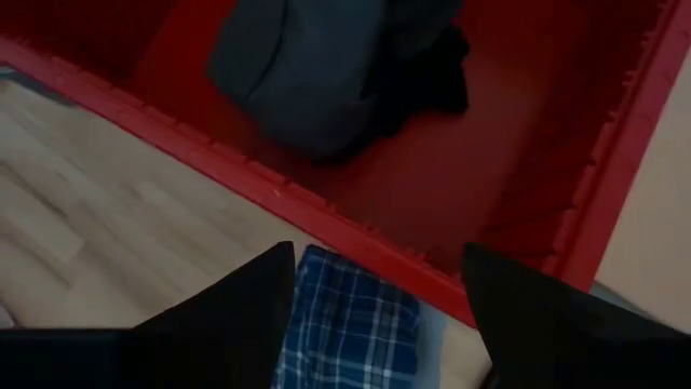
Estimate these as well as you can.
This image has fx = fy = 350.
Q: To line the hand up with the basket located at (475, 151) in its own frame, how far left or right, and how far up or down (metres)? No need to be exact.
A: 0.15 metres right, then 0.05 metres down.
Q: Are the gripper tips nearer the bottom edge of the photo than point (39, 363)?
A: No.
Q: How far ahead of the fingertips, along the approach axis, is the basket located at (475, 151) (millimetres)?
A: Approximately 337 millimetres.
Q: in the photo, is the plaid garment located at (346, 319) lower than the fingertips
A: Yes.
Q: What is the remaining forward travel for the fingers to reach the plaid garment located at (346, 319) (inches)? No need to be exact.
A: Approximately 8 inches.
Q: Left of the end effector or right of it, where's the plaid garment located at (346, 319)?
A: Left.
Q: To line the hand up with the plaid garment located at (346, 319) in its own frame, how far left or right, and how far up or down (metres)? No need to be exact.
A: 0.01 metres left, then 0.18 metres down.
